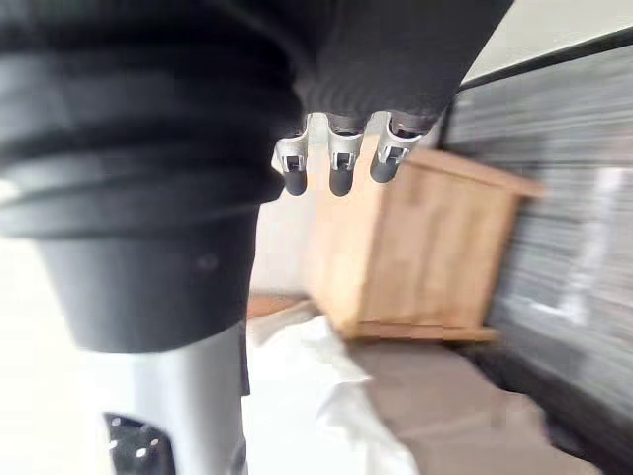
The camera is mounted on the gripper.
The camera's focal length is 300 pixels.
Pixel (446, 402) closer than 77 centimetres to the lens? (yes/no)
yes
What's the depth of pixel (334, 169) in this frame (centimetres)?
18.0 centimetres
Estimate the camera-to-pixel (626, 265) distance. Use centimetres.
52.3 centimetres
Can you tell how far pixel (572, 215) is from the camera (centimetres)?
59.6 centimetres
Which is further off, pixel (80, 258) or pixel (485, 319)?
pixel (485, 319)
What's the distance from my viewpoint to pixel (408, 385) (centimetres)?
53.9 centimetres
